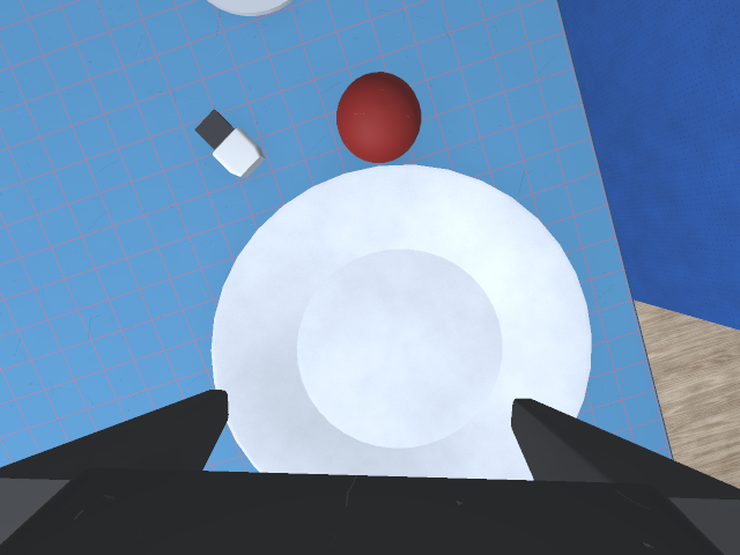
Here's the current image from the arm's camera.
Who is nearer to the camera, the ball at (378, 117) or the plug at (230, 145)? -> The ball is the nearer one.
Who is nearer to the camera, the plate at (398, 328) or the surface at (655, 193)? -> The plate at (398, 328) is the nearer one.
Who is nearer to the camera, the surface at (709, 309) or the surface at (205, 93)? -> The surface at (205, 93) is the nearer one.
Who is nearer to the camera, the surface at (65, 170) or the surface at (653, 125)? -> The surface at (65, 170) is the nearer one.
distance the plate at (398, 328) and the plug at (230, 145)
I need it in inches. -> They're about 6.2 inches apart.
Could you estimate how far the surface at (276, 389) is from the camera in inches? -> Depth: 10.8 inches.
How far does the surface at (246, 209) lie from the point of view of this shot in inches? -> Close to 10.5 inches.
